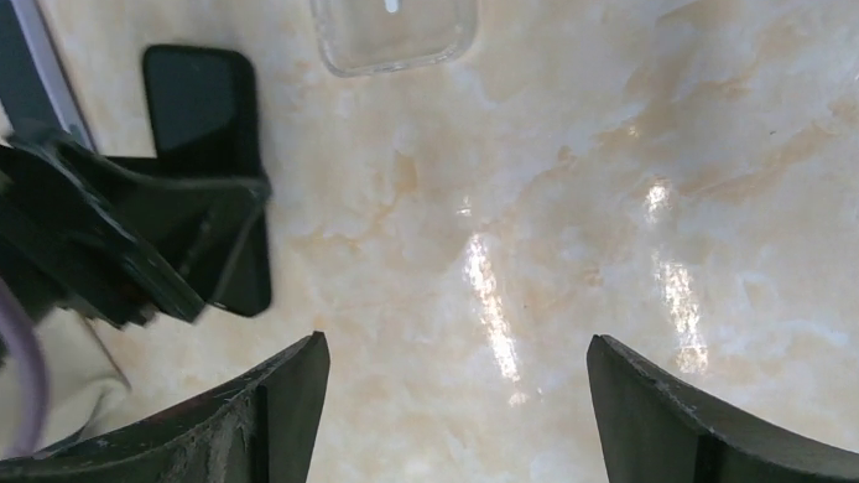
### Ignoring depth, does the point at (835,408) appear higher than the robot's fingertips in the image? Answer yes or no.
No

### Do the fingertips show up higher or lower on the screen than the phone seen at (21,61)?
Lower

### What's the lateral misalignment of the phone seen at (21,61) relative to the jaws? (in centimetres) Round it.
left by 29

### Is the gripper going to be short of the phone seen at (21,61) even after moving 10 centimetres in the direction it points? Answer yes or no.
Yes

